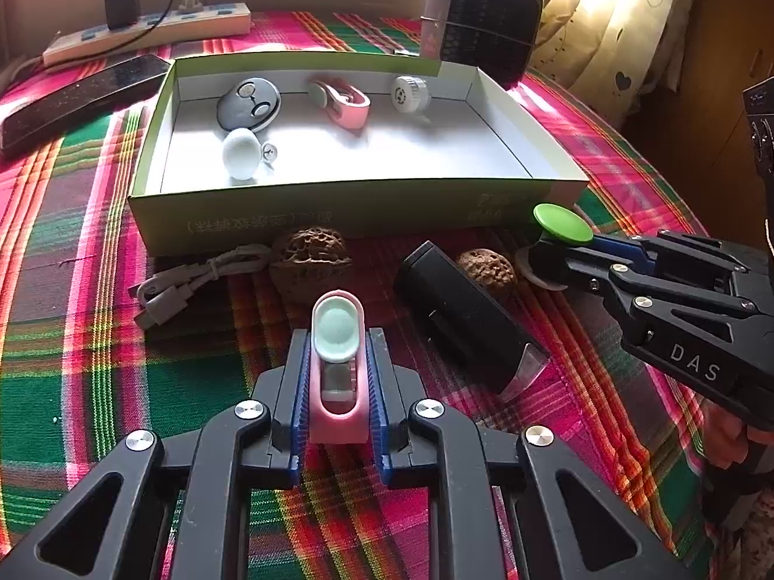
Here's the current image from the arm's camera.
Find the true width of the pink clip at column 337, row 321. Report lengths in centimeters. 1.6 centimeters
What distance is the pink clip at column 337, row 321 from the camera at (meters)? 0.112 meters
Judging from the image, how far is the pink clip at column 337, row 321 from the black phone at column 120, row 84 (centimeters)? 25.8 centimeters
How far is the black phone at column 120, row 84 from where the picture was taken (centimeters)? 22.8 centimeters
